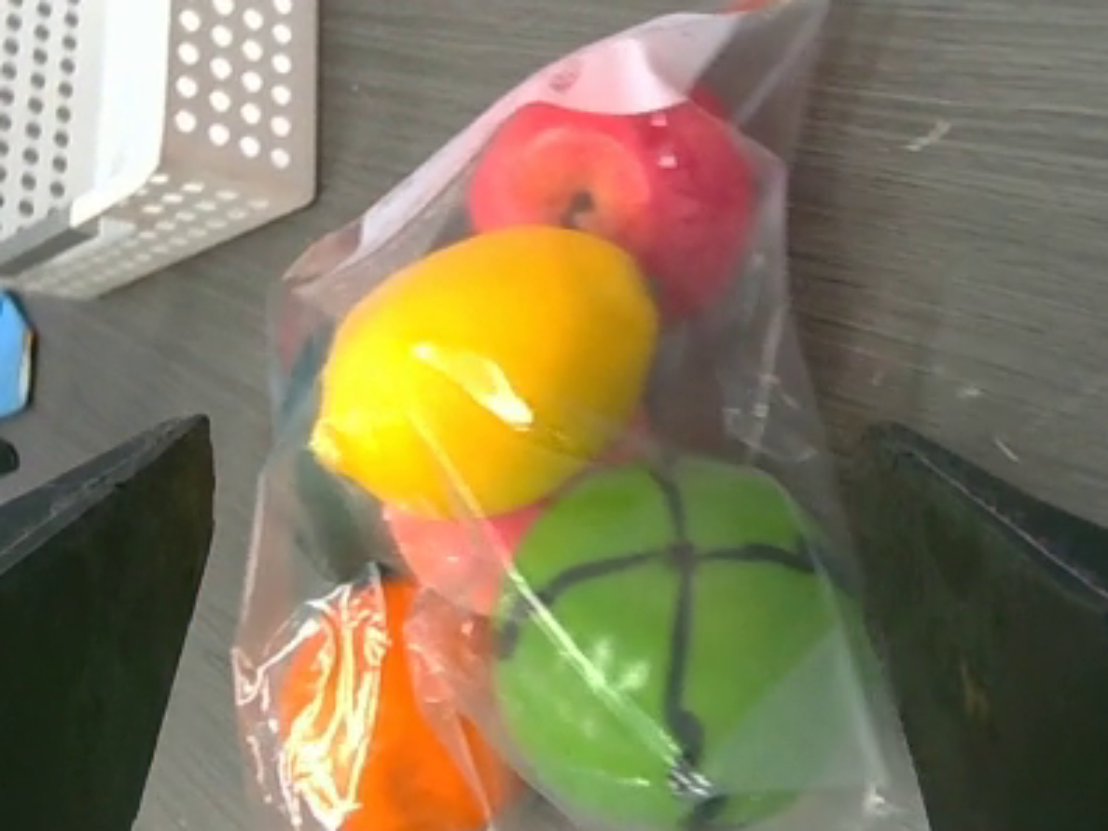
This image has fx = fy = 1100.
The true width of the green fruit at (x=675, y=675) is 7.4 centimeters.
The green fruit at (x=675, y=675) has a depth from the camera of 21.2 centimeters.
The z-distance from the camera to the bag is 23.1 centimeters.
